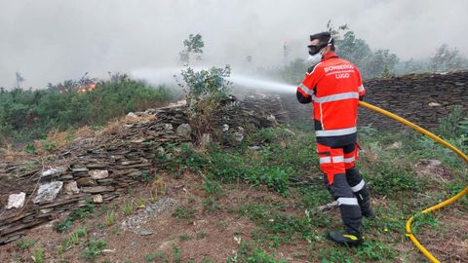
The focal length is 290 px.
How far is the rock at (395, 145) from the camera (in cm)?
682.0
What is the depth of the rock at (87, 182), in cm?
393.2
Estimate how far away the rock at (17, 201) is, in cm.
343.5
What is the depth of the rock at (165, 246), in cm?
303.5
